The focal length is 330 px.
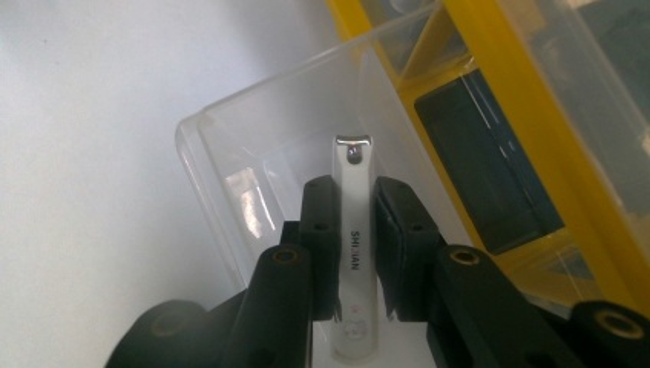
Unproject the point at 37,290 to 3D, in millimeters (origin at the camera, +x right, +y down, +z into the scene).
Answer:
(-182, 68, 210)

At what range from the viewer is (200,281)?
0.685ft

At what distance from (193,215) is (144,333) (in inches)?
6.65

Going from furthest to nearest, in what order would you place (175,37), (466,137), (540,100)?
(175,37)
(466,137)
(540,100)

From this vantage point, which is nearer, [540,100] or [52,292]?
[540,100]

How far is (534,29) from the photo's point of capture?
96mm

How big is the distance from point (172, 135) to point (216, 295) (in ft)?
0.352

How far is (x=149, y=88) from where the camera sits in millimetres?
224

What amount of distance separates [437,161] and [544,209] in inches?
2.70

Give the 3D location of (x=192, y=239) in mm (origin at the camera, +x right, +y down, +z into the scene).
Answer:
(-84, 36, 212)

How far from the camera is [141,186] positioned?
0.710 feet

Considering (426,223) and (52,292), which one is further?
(52,292)

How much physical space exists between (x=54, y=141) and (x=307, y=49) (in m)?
0.180

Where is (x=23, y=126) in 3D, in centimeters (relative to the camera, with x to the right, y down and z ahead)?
(-20.2, -3.8, 22.2)

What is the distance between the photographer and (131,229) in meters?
0.213

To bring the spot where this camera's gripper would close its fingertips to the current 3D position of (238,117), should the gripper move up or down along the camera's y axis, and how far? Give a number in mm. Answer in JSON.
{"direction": "up", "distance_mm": 31}

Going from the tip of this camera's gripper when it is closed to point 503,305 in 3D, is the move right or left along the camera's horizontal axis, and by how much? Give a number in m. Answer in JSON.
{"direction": "right", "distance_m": 0.021}

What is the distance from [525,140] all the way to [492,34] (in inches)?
1.35

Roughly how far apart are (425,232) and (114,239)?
0.695 feet

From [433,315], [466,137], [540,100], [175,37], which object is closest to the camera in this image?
[433,315]

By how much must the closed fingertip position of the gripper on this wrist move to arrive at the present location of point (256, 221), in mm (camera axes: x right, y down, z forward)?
(-52, 18, 100)

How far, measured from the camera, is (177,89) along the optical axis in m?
0.223

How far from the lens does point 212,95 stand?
22.2 centimetres

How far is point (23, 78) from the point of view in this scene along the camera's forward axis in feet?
0.741

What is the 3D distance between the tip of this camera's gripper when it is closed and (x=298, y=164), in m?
0.108

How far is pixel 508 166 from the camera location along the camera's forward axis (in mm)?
203

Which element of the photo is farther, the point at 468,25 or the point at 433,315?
the point at 468,25
